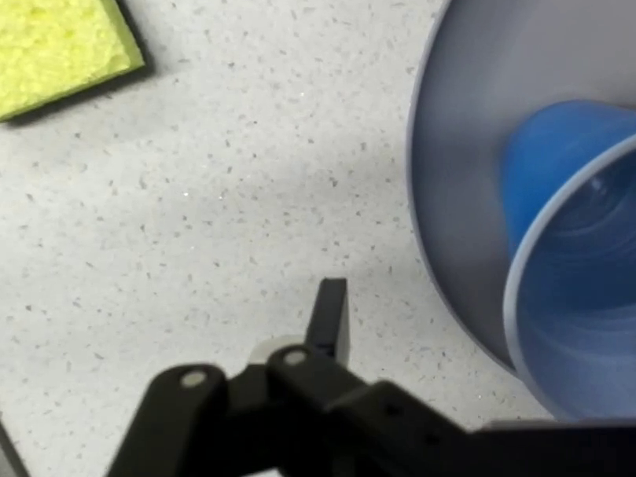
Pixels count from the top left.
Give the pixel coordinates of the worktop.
(263, 193)
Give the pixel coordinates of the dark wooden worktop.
I can't see the dark wooden worktop here.
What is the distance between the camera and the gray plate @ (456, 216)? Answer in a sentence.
The camera is separated from the gray plate @ (456, 216) by 25.0 centimeters.
